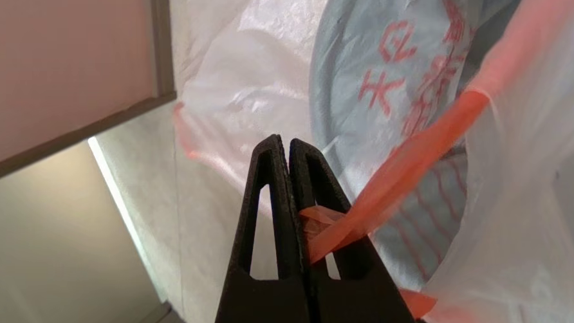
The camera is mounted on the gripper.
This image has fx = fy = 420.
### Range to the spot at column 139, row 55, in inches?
25.1 inches

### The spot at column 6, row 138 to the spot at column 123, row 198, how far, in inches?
21.2 inches

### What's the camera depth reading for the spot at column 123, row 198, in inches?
40.3 inches

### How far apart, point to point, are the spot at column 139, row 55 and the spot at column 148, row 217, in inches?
19.1 inches

